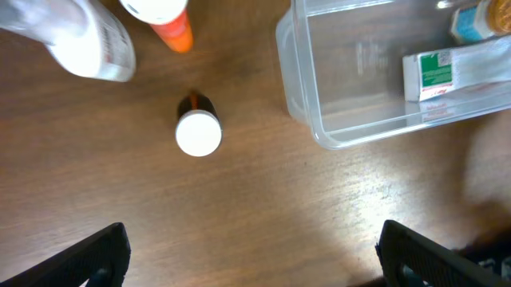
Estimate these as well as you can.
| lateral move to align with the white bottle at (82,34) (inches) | 4 left |
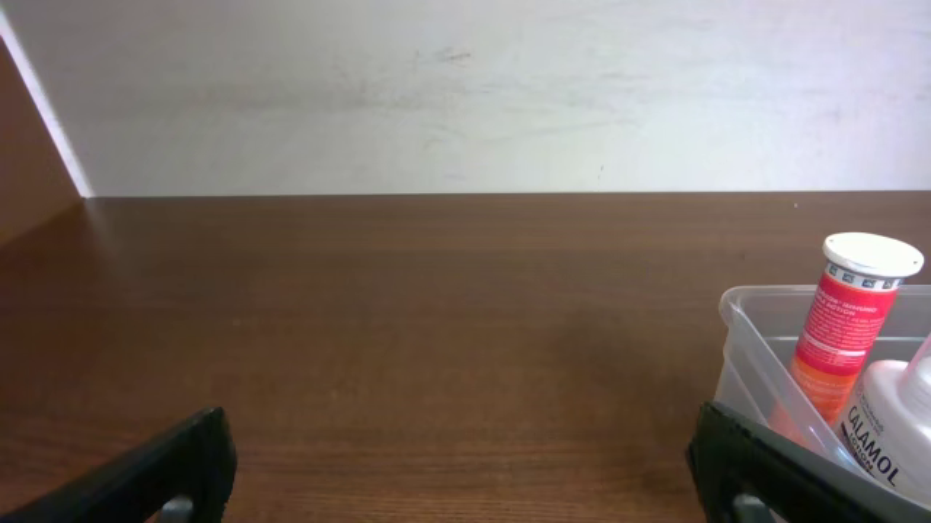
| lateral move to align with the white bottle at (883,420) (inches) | 7 right |
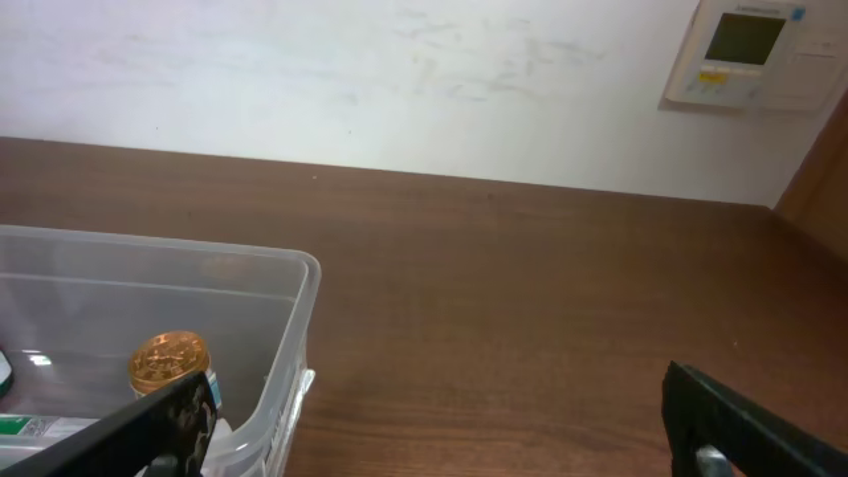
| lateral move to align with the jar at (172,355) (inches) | 5 left |
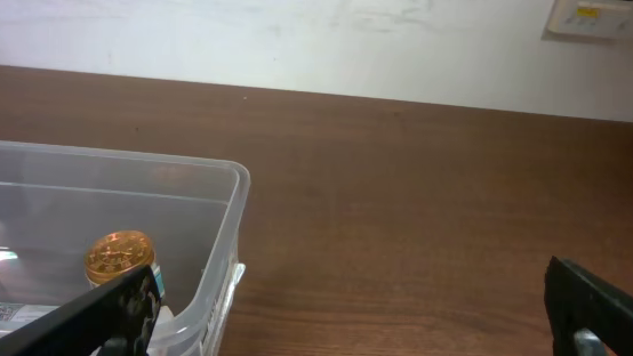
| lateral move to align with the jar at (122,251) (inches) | 5 left |
